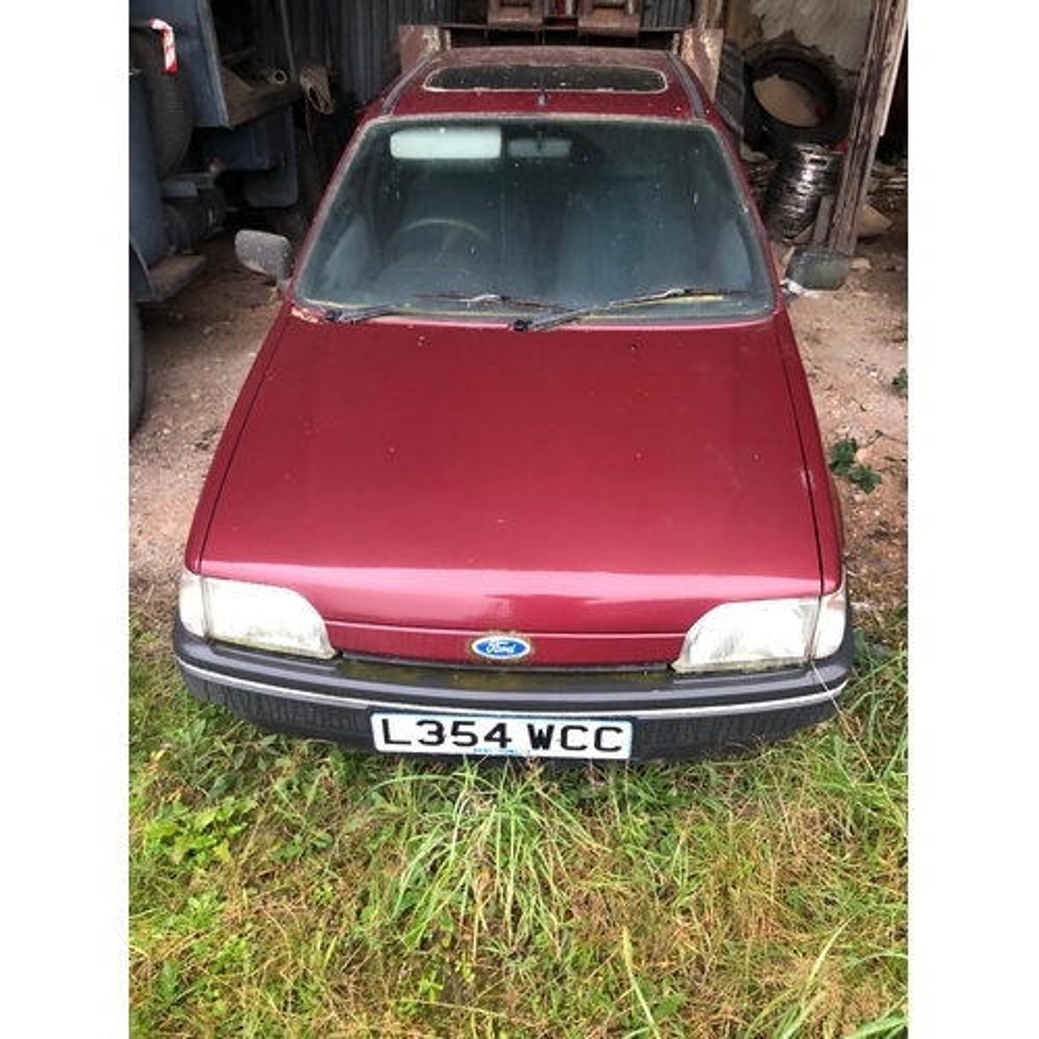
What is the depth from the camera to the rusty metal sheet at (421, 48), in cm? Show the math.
Opposite edges: (398, 46), (451, 46)
True size parallel to the image plane ≈ 31.4 cm
Size in pixels = 451 - 398 = 53 px
Focal length ≈ 840 px
Distance = focal length × true size / size in pixels = 840 × 31.4 / 53 = 497.7 cm
